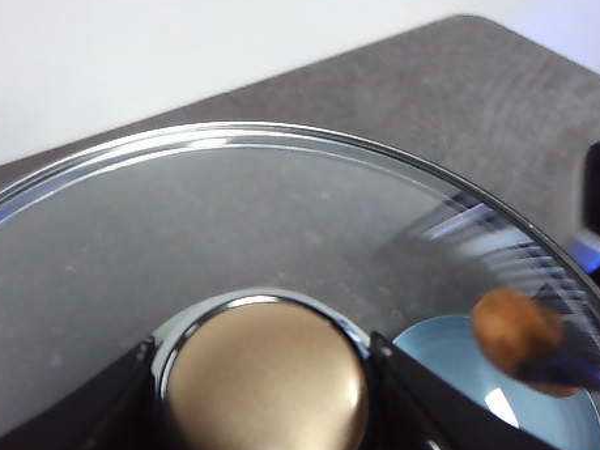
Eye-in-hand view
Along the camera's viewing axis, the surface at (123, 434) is 10 centimetres out.
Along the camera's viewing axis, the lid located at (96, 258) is 55 centimetres out.
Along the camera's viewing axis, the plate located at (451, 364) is 57 centimetres out.
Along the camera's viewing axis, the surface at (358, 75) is 101 centimetres out.
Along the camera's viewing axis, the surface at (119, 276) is 57 centimetres out.
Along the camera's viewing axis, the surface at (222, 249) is 61 centimetres out.
